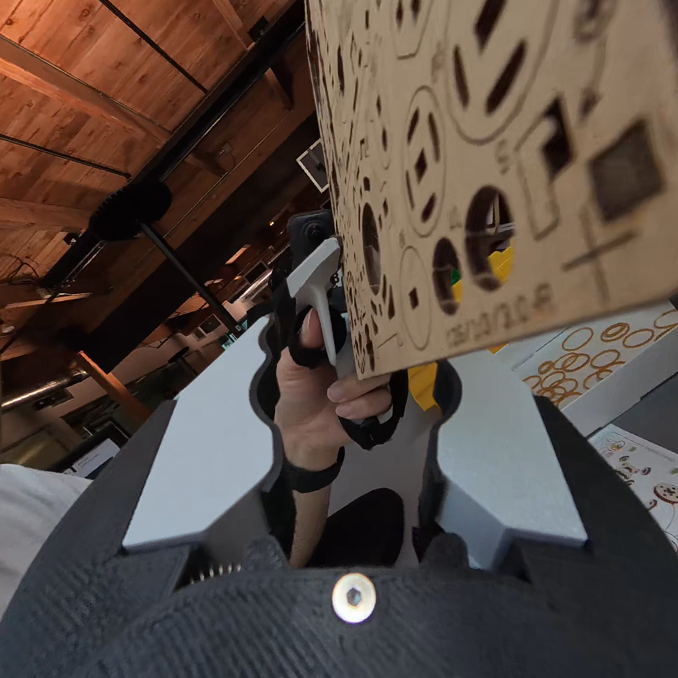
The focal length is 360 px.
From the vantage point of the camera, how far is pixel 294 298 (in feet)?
0.71

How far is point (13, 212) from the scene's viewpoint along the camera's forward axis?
340.3cm

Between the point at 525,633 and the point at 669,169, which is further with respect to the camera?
the point at 525,633

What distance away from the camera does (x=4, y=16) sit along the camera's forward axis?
2.32 meters

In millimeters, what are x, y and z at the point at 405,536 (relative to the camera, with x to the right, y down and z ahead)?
(67, 196, 353)

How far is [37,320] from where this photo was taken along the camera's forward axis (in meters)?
5.17

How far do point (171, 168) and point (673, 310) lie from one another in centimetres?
437.3

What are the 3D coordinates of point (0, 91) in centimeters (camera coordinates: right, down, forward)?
(-226.3, -165.7, 263.0)

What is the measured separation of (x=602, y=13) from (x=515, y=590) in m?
0.06

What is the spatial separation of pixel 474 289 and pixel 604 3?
0.03 m

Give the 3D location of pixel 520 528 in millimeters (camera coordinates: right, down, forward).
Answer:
(31, 33, 60)

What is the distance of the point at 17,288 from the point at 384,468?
17.762 ft

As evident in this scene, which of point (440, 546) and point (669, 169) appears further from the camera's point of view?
point (440, 546)

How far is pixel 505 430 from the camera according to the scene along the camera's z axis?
79mm

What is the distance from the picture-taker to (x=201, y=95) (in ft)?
13.04

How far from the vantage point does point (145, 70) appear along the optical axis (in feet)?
10.72

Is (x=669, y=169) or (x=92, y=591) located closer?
(x=669, y=169)

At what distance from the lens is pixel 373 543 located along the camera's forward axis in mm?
349

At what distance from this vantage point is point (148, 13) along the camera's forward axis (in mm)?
2867

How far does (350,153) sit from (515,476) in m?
0.10
